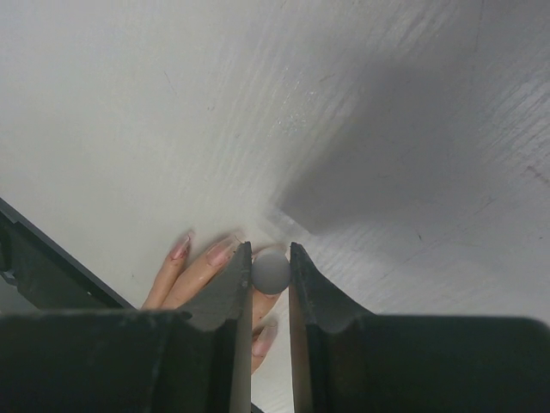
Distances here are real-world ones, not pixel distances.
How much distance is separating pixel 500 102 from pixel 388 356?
0.316 feet

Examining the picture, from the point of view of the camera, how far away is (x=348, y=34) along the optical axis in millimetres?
105

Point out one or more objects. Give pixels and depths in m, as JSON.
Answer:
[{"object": "brush cap", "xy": [271, 270], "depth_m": 0.127}]

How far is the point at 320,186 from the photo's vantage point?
0.139 metres

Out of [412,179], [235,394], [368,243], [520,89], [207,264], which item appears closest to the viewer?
[235,394]

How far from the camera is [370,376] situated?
0.102 feet

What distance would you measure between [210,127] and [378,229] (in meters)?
0.085

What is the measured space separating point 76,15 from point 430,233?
179mm

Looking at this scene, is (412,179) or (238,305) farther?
(412,179)

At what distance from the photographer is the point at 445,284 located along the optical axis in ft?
0.447

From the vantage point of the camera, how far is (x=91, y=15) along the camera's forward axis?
0.147 m

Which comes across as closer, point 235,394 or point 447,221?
point 235,394

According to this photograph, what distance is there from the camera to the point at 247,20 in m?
0.117

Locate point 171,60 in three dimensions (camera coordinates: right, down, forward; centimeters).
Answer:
(-4.4, -6.3, 14.0)

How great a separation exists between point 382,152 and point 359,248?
0.045 meters

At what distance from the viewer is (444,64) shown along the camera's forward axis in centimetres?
9.8

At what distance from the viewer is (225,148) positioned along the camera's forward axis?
151 millimetres

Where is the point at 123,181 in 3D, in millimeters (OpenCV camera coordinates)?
(-91, -17, 199)
